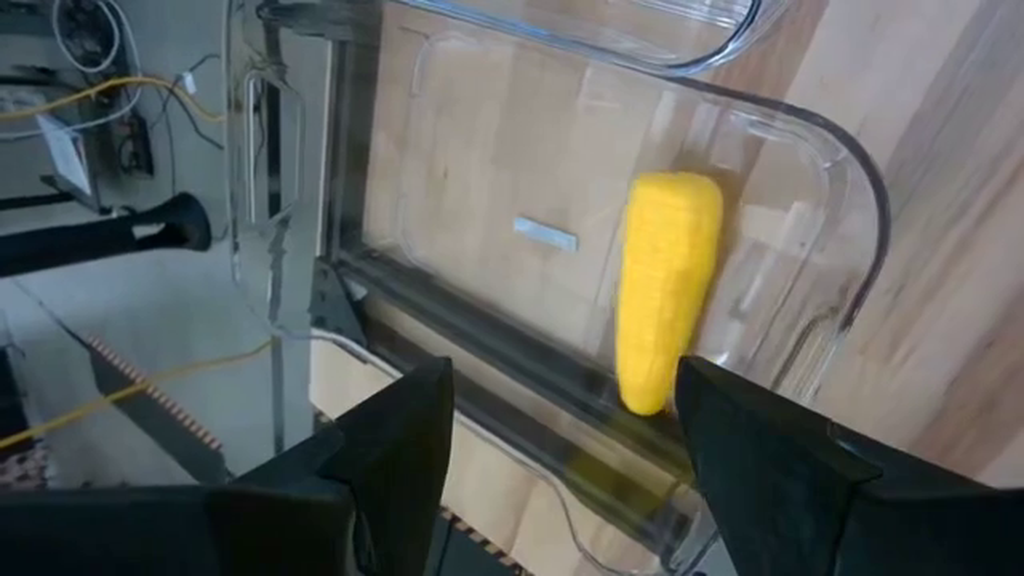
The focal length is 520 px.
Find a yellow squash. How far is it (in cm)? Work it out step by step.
Position in the image: (664, 288)
Opposite edges: (653, 413), (678, 171)
Span in pixels = √((678 - 653)² + (413 - 171)²) = 243 px
Physical span ≈ 11.7 cm
Distance = focal length · physical span / span in pixels = 520 · 11.7 / 243 = 25.0 cm
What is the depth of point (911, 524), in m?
0.050
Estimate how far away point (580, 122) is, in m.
0.260
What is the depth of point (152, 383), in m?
2.773
